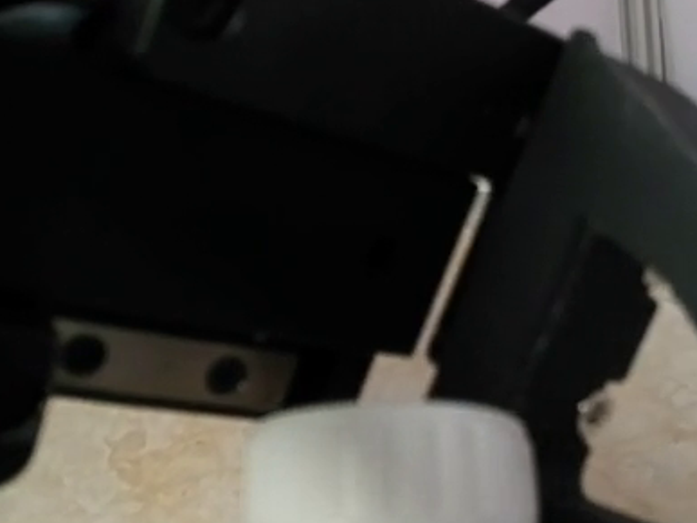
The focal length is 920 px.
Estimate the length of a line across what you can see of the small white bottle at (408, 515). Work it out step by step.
Real size ≈ 2.7 cm
Edge pixels: (247, 515), (537, 515)
Size in the image = 537 - 247 = 290 px
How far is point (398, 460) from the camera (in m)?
0.08
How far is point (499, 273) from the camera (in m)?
0.11
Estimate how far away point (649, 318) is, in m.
0.11
